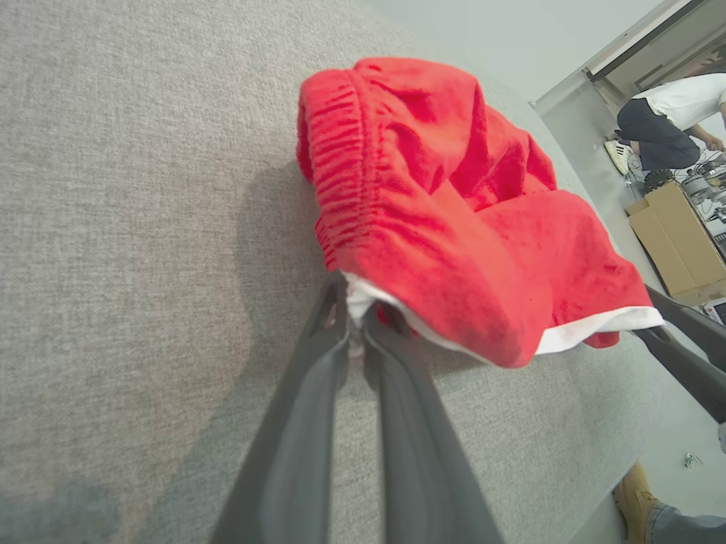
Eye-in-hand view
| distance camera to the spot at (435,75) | 12 cm |
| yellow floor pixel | yellow floor not visible |
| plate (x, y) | no plate visible |
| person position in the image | (677,114) |
